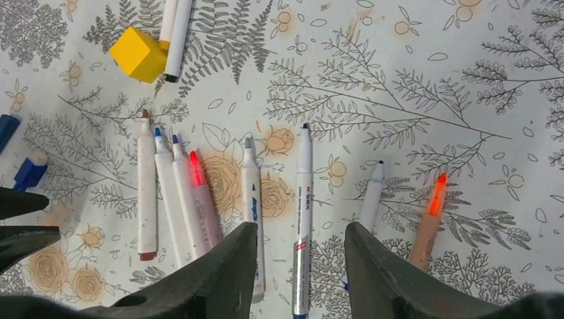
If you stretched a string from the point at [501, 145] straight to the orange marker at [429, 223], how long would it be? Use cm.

6.3 cm

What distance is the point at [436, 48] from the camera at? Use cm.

23.5 cm

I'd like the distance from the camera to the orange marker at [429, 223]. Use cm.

22.2 cm

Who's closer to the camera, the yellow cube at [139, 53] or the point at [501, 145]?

The point at [501, 145]

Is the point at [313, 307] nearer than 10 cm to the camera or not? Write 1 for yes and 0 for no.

0

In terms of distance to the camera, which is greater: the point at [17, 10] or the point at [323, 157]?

The point at [17, 10]

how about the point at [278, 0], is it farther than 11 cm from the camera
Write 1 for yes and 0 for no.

1

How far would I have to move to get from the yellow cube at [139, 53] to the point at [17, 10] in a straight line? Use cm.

15.4 cm

